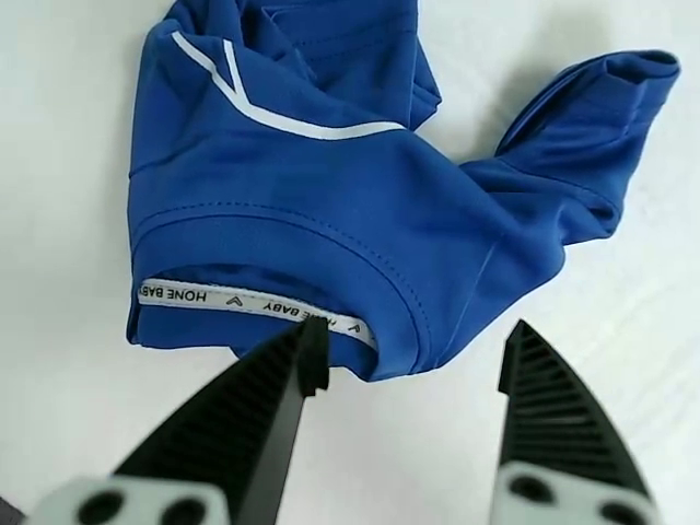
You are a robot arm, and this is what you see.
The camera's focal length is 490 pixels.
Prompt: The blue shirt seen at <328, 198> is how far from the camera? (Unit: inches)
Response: 6.8 in

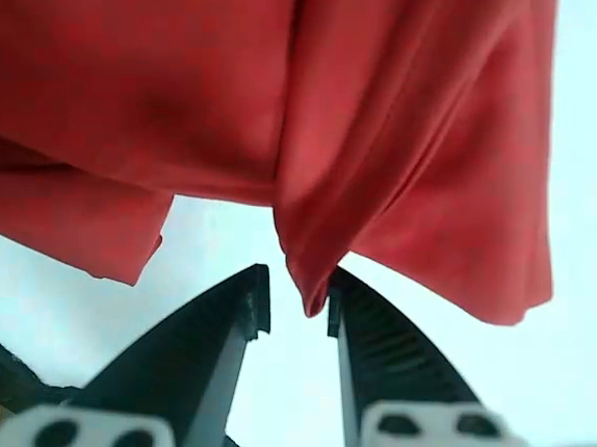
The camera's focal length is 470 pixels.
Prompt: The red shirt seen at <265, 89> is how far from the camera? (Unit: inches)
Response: 4.7 in

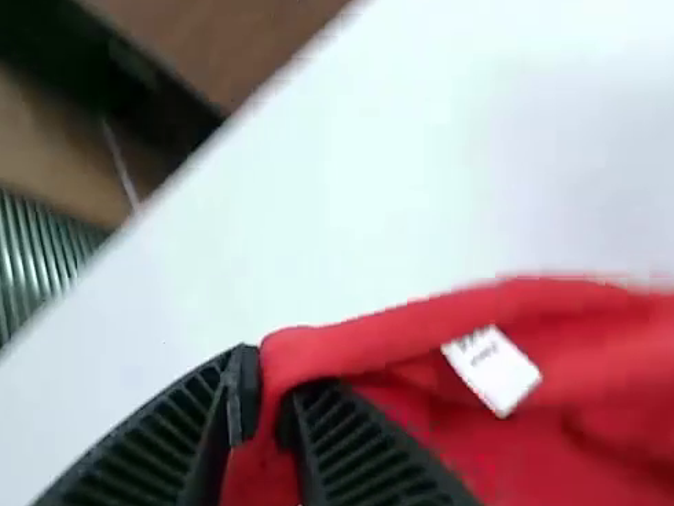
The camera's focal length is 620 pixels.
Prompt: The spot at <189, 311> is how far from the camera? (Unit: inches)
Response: 16.7 in

